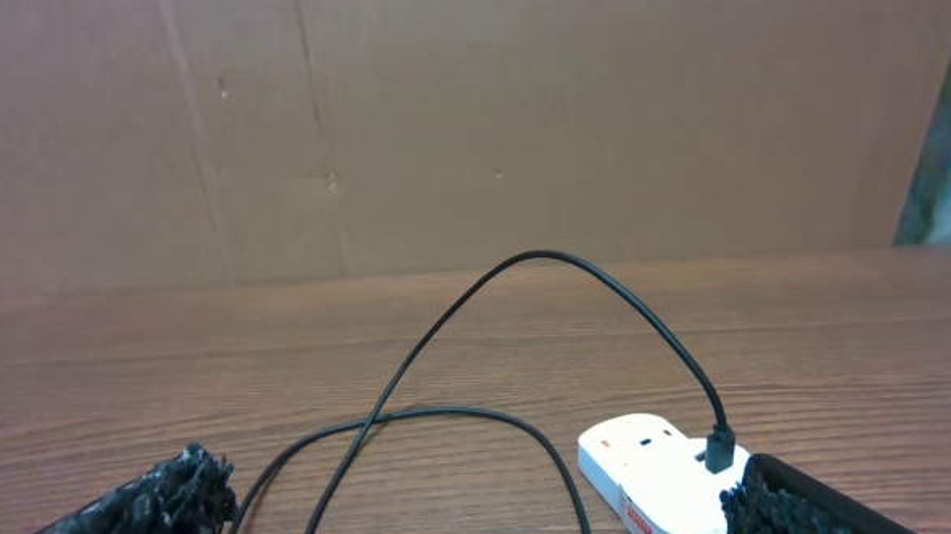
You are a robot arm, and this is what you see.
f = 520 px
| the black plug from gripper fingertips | 20 centimeters |
